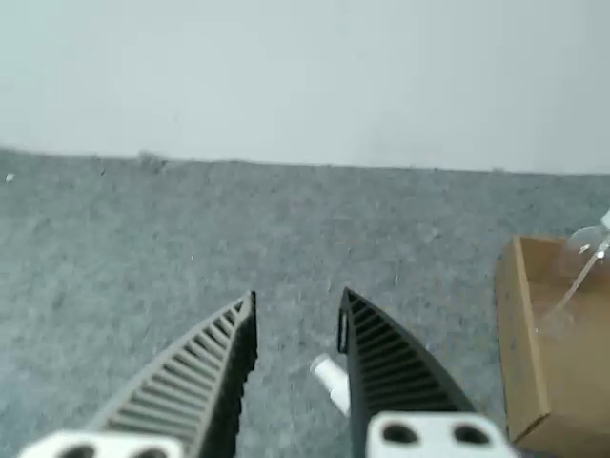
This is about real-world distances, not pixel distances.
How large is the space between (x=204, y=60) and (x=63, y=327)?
333 millimetres

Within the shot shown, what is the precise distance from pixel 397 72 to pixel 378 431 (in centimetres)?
50.1

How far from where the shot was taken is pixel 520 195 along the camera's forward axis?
0.516 m

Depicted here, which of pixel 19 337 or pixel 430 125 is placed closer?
pixel 19 337

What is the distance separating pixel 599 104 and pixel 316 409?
479 mm

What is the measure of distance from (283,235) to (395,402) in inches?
15.39

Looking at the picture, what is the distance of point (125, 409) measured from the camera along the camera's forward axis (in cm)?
8.1

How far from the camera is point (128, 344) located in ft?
1.249

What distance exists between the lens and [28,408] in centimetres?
34.2

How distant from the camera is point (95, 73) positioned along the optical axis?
0.531 metres

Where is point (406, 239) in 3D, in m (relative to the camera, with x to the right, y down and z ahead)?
(0.112, 0.008, 0.469)

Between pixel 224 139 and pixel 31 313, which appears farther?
pixel 224 139

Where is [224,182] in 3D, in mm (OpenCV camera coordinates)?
(-98, -61, 527)

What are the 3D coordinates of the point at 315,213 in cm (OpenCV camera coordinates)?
(1.4, -2.2, 49.5)

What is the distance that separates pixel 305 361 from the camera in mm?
370

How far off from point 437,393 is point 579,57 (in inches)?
20.81

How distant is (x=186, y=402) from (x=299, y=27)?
0.471 meters

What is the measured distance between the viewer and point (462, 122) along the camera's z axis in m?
0.547

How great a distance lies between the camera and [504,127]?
54.4cm

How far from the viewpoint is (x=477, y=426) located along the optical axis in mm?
74
